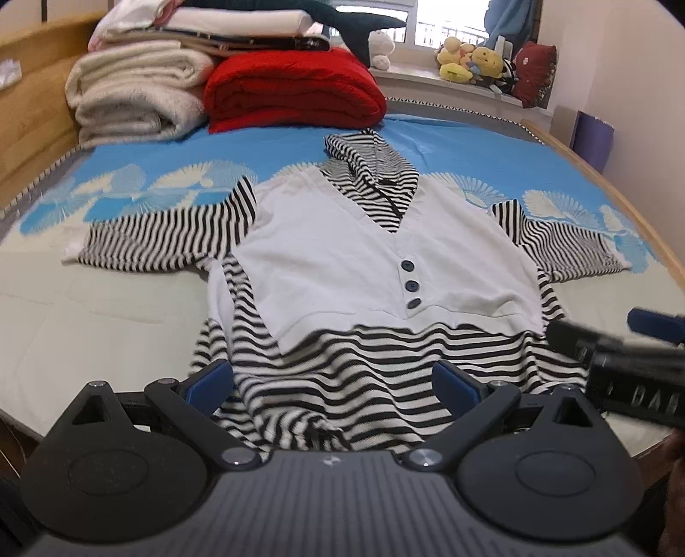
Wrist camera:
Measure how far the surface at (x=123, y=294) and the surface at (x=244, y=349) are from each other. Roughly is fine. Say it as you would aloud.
Twenty-four centimetres

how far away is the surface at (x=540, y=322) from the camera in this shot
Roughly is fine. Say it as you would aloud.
Thirty-eight centimetres

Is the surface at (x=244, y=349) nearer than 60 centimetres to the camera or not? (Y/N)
Y

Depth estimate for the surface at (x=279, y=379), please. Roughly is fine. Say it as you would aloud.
Thirty-one centimetres

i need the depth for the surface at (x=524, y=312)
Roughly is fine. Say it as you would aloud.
Thirty-eight centimetres

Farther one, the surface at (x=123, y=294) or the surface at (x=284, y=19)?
The surface at (x=284, y=19)

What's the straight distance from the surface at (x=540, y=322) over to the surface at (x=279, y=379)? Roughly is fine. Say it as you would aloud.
Thirty-five centimetres

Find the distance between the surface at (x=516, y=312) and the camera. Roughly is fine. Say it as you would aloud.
Thirty-eight centimetres

